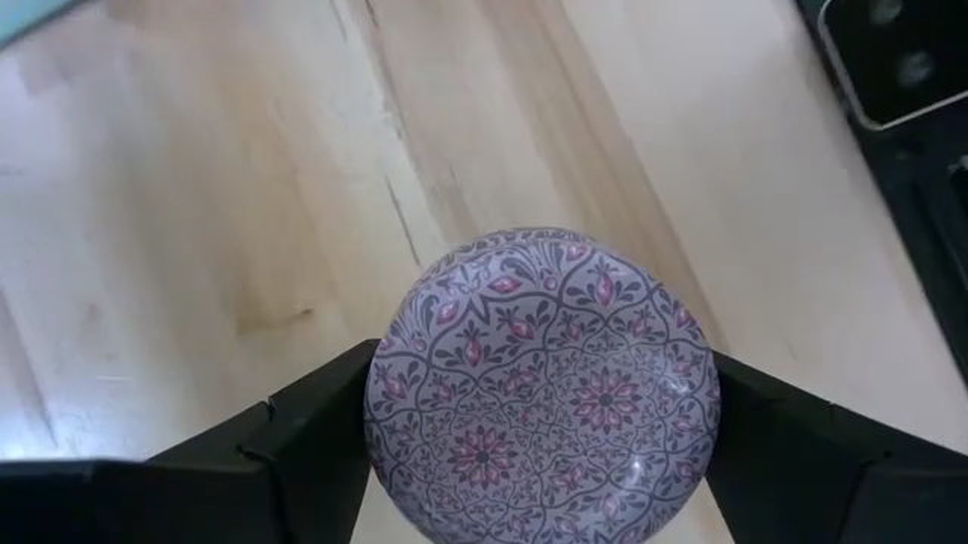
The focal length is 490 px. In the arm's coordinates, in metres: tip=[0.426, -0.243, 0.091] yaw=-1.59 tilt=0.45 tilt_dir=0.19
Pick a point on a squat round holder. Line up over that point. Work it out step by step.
Squat round holder: at (542, 383)
Where the gripper would land: (533, 362)
Gap right in the picture ≈ 0.002 m
Gap up in the picture ≈ -0.001 m
Picture right, in the arm's axes = (cos(yaw), sin(yaw)) = (cos(-1.59), sin(-1.59)) = (-0.019, -1.000)
Picture up, in the arm's axes = (-sin(yaw), cos(yaw)) = (1.000, -0.019)
Move = gap right × picture right + gap up × picture up = 0.002 × (-0.019, -1.000) + (-0.001) × (1.000, -0.019) = (-0.001, -0.002) m
Goal = tip + move = (0.426, -0.243) + (-0.001, -0.002) = (0.425, -0.245) m
Length of the move = √((-0.001)² + (-0.002)²) = 0.002 m
Lined up to begin with (within 0.02 m)? 0.002 < 0.02, so yes
